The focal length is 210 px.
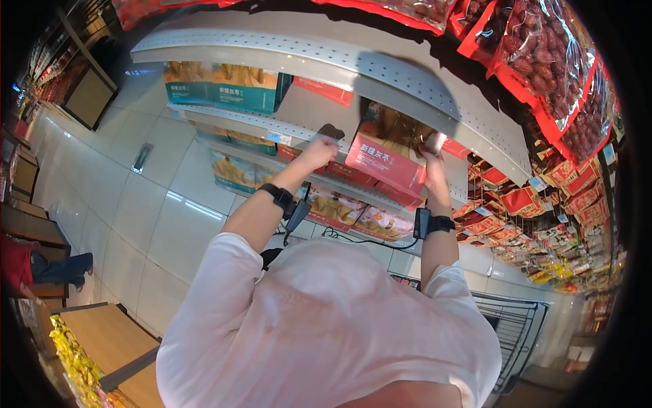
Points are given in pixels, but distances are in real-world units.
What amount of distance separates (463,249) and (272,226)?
85.76 inches

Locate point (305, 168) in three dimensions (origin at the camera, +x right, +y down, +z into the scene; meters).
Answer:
(-0.017, -0.065, 0.429)

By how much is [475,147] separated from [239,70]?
649 mm

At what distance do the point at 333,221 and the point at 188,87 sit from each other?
3.471 ft

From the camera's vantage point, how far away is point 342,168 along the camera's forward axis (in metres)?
0.88

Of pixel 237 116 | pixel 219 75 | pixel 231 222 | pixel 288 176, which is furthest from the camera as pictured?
pixel 237 116

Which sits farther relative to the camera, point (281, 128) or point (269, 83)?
point (281, 128)

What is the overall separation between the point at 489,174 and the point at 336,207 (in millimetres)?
798

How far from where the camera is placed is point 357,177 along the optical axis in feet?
2.93

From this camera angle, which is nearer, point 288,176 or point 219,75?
point 288,176

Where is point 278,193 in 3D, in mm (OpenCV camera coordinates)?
(-67, -12, 391)

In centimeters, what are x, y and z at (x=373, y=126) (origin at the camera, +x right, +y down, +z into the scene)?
(15.4, -19.0, 50.3)

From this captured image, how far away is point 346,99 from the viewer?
649mm

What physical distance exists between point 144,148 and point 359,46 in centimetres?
230.9

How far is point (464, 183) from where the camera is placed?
0.63 meters

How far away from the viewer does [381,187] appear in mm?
895

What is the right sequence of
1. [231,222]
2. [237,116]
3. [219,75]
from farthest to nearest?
[237,116], [219,75], [231,222]

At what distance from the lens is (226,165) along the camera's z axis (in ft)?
3.85

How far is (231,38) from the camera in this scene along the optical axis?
1.051 ft

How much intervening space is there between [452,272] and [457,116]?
1.035 feet

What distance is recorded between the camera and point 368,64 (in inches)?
12.73

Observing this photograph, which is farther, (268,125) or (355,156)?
(268,125)

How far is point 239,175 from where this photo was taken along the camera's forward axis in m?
1.17
